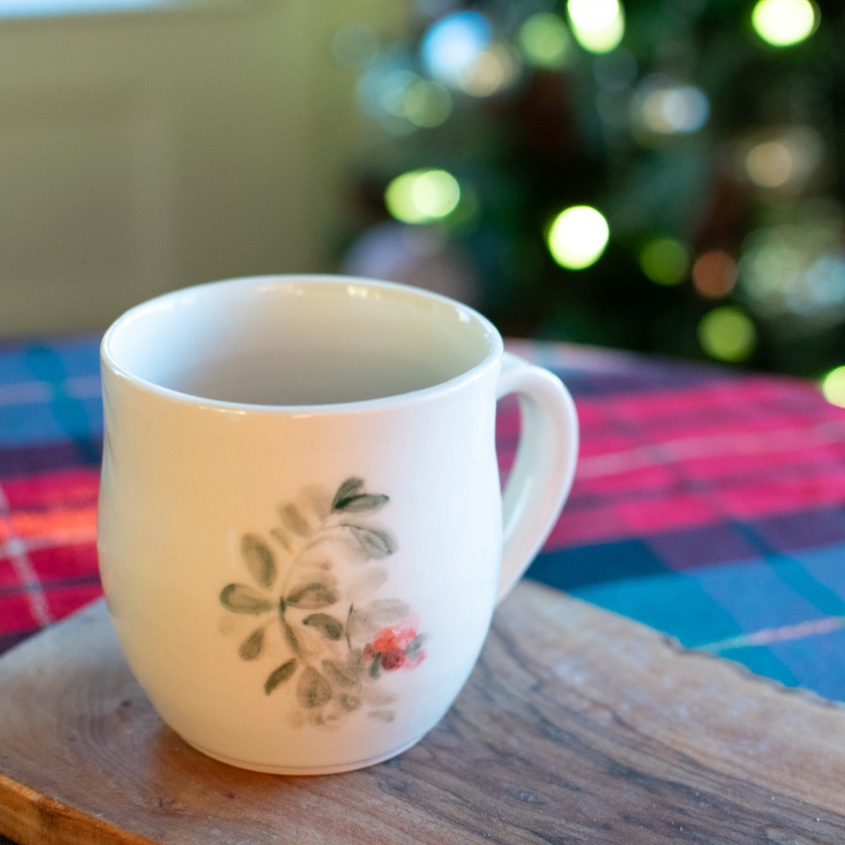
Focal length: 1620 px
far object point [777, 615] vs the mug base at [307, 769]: point [777, 615]
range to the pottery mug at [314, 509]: 320 mm
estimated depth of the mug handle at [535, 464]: 384 mm
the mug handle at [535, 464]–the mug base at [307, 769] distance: 91 mm
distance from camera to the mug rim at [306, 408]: 316 mm
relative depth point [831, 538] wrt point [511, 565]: 95 mm
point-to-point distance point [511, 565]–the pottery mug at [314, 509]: 76 mm
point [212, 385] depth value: 387 mm
